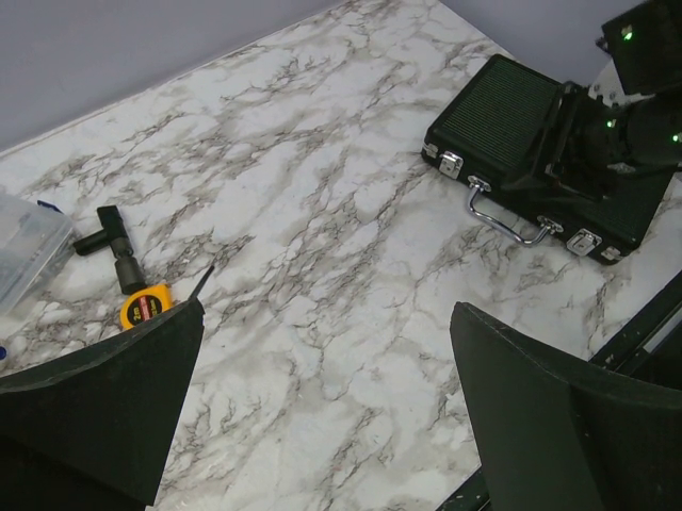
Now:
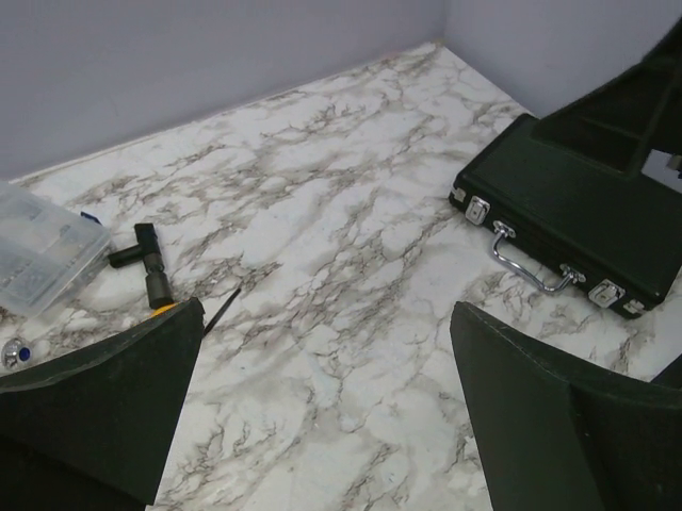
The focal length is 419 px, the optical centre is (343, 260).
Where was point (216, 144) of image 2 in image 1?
[175, 112]
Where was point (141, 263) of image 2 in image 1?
[108, 248]
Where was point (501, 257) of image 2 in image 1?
[477, 212]
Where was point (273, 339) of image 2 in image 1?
[251, 314]
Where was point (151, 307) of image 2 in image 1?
[124, 293]
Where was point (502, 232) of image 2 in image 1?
[477, 187]
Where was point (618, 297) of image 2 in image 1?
[595, 245]
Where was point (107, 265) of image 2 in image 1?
[73, 254]
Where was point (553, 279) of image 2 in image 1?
[530, 229]
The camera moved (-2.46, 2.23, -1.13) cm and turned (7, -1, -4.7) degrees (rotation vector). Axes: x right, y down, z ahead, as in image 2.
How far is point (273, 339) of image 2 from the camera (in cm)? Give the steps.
Match in image 1: (251, 314)
Lens distortion: small
Corrected for the turn = (251, 314) rotated by (-7, 1, 4.7) degrees = (250, 359)
Shift in x = 250 - 273 = -23 px
Pixels from centre = 250 - 343 = -93 px
Depth = (focal length × move right - pixels from centre × move ahead) / shift = (419 × (-2.46) - (-93) × (-1.13)) / (-23) = (-1030.74 - 105.09) / (-23) = -1135.83 / (-23) = 49.4 cm
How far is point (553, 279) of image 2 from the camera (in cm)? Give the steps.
Match in image 1: (530, 229)
Lens distortion: small
Corrected for the turn = (530, 229) rotated by (-7, 1, 4.7) degrees = (539, 296)
Shift in y = 296 - 279 = 17 px
Pixels from centre = 296 - 260 = 36 px
Depth = (focal length × move down - pixels from centre × move ahead) / shift = (419 × 2.23 - 36 × (-1.13)) / 17 = (934.37 - (-40.68)) / 17 = 975.05 / 17 = 57.4 cm
